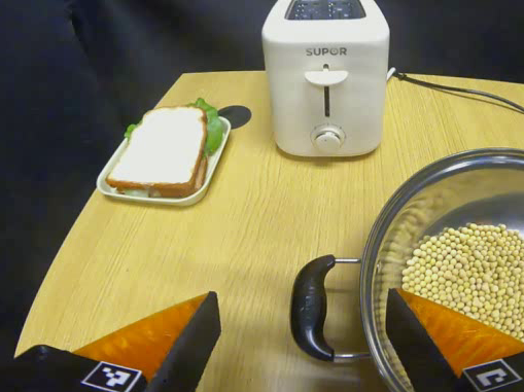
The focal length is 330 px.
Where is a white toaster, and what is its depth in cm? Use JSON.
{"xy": [326, 29], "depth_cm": 27.6}
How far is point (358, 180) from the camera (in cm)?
33.6
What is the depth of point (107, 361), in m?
0.073
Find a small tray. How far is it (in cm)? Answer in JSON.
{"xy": [107, 190], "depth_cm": 30.8}
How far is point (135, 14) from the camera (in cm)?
49.6
